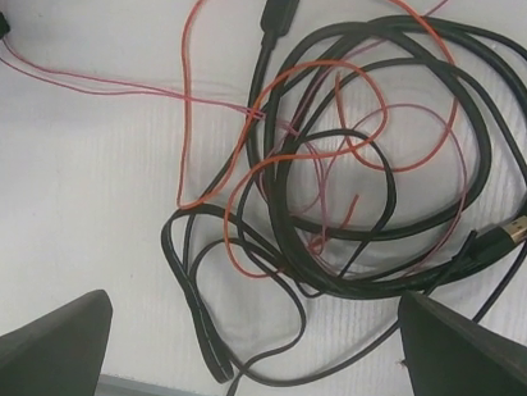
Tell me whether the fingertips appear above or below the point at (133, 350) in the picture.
In the picture, the fingertips are above the point at (133, 350).
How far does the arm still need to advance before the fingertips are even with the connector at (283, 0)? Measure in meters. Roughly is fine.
0.17 meters.
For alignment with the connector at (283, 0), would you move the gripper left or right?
My answer: right.
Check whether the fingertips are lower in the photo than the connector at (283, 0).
Yes.
